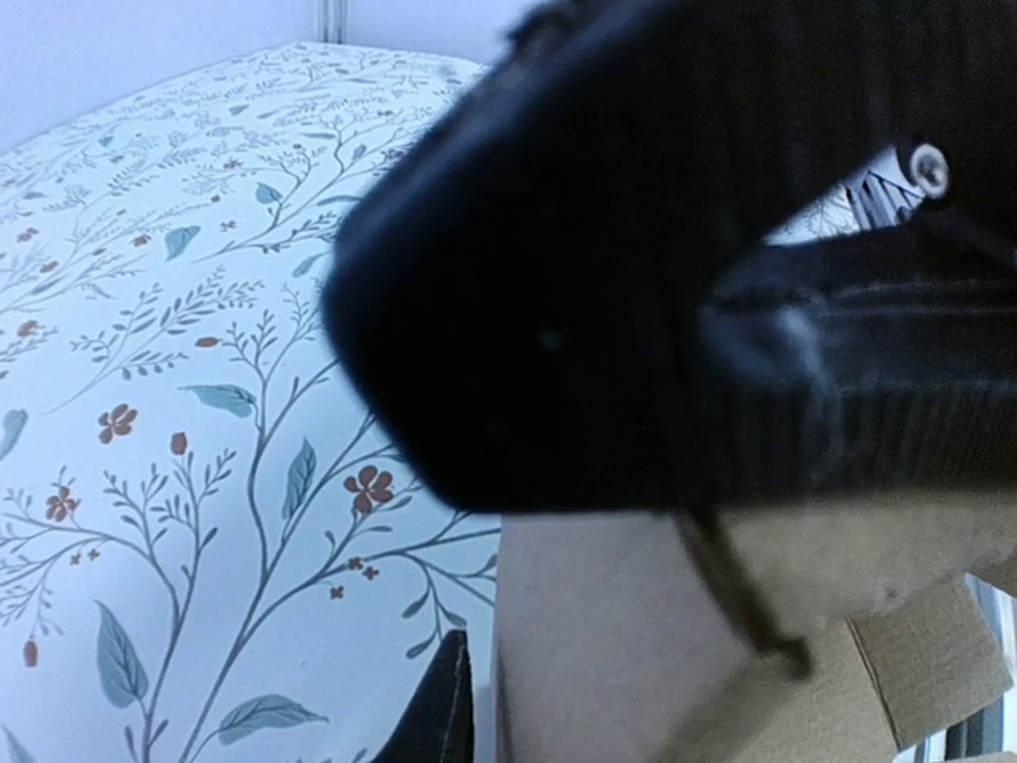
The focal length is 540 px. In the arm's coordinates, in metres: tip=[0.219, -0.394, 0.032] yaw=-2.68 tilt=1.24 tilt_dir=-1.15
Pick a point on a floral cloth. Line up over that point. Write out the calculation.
Floral cloth: at (234, 580)
Spot straight below the gripper: (489, 691)
Error right in the picture ≈ -0.069 m
Error up in the picture ≈ 0.022 m
Picture right, in the arm's axes = (cos(yaw), sin(yaw)) = (cos(-2.68), sin(-2.68)) = (-0.895, -0.445)
Picture up, in the arm's axes = (-sin(yaw), cos(yaw)) = (0.445, -0.895)
Move = error right × picture right + error up × picture up = -0.069 × (-0.895, -0.445) + 0.022 × (0.445, -0.895) = (0.072, 0.011) m
Target = tip + move = (0.219, -0.394) + (0.072, 0.011) = (0.291, -0.383) m
Distance to move = √(0.072² + 0.011²) = 0.073 m
Lined up already (within 0.02 m)? 0.073 ≥ 0.02, so no
